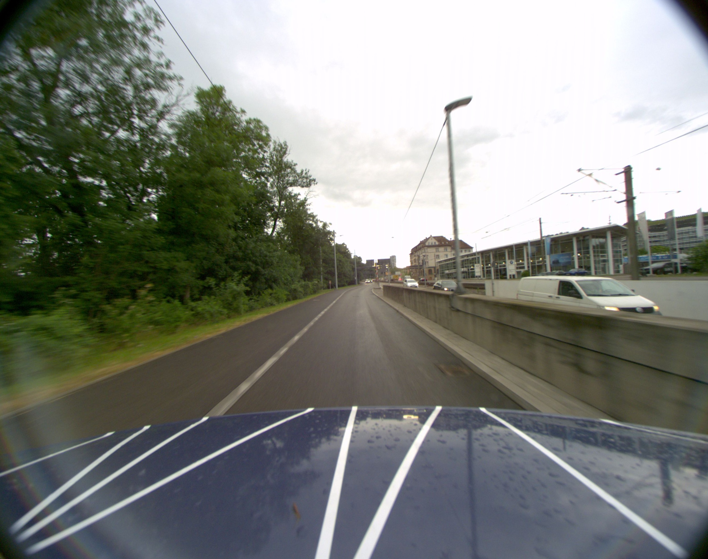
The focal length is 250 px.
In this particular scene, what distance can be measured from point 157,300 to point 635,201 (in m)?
26.4

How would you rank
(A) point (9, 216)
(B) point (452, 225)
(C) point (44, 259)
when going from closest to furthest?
(B) point (452, 225)
(A) point (9, 216)
(C) point (44, 259)

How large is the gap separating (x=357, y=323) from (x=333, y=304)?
7928mm

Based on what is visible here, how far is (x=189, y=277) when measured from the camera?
13640mm

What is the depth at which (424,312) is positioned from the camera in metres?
8.82

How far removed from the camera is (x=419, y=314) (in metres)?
9.59

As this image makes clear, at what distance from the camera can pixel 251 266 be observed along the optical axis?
1689 cm

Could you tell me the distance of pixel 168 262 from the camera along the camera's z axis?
12.2 metres

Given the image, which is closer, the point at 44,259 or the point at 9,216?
the point at 9,216

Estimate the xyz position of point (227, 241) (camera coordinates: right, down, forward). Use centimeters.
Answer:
(-849, -270, 1658)

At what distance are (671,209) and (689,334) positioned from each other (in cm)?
3740

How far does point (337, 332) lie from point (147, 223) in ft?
36.6

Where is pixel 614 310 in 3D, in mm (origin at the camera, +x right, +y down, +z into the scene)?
(9525, 1035, 9143)

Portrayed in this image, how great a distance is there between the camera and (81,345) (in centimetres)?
551

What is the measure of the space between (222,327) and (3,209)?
734 centimetres

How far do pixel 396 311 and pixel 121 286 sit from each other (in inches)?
477

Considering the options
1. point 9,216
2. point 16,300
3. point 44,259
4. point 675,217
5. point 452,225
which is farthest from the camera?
point 675,217

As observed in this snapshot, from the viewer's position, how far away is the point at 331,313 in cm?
1282

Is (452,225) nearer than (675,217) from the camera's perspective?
Yes

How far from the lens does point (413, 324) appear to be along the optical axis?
8311 millimetres

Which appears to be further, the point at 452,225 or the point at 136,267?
the point at 136,267

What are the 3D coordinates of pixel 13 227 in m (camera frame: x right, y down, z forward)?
(-10.09, -1.62, 7.34)

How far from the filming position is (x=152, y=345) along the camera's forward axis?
7.55 m
